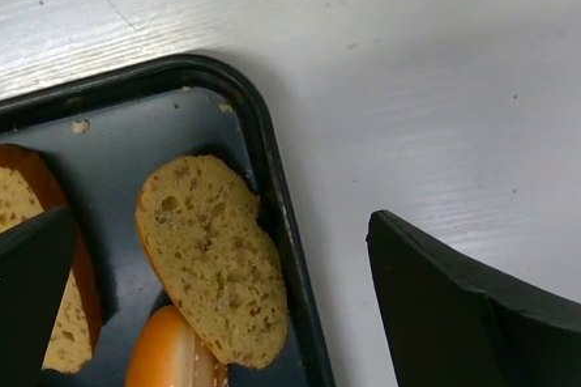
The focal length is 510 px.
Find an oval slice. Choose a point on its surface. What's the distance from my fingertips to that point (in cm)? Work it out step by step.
Where the fingertips would meet: at (218, 221), depth ≈ 14.9 cm
Oval slice: at (212, 259), depth ≈ 23.1 cm
Ahead = object depth − fingertip depth = 23.1 − 14.9 = 8.2 cm
Right of the fingertips ≈ -0.6 cm
Down from the fingertips ≈ 2.8 cm
Distance = √(ahead² + right² + down²) = √(8.2² + (-0.6)² + 2.8²) = 8.7 cm
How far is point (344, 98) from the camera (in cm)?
24.2
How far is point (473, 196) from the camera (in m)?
0.25
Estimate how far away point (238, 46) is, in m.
0.24
